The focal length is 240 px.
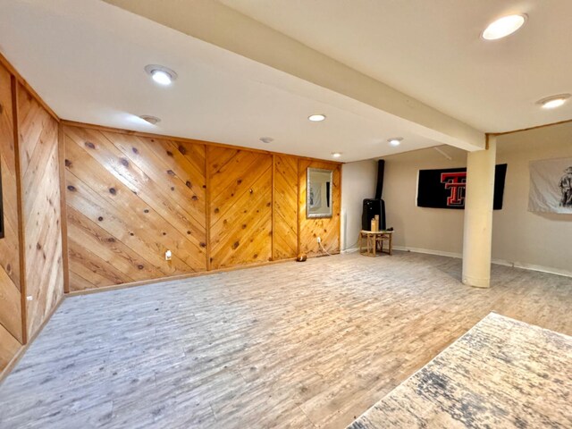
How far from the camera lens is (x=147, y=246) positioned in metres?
3.37

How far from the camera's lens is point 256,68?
1342 mm

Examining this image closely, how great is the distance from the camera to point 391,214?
638cm

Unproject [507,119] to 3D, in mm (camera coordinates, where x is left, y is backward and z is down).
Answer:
(-2453, -2645, -1056)

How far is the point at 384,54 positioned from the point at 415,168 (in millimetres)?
5036

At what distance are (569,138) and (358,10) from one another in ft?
16.4

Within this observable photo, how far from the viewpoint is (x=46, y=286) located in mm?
2361

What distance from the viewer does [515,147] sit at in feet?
14.4

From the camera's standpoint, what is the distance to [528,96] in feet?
6.82

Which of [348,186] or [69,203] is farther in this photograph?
[348,186]

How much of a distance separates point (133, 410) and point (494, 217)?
611cm

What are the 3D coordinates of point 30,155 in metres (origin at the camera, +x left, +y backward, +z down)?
(2.25, -2.11, -0.52)

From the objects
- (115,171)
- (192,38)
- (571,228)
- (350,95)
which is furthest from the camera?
(571,228)

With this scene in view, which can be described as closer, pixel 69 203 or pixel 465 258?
pixel 69 203

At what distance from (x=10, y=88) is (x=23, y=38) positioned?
0.62 m

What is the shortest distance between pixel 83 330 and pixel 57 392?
33.2 inches

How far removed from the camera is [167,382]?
1.54 meters

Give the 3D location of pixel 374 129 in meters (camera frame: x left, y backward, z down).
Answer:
(-1.12, -3.00, -1.07)

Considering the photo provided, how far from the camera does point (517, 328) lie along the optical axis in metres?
1.34

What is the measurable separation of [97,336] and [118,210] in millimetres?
1655

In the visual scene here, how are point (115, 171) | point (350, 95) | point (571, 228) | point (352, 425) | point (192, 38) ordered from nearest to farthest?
point (352, 425) < point (192, 38) < point (350, 95) < point (115, 171) < point (571, 228)

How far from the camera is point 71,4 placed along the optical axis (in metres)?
0.92

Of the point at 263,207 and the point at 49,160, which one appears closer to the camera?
the point at 49,160
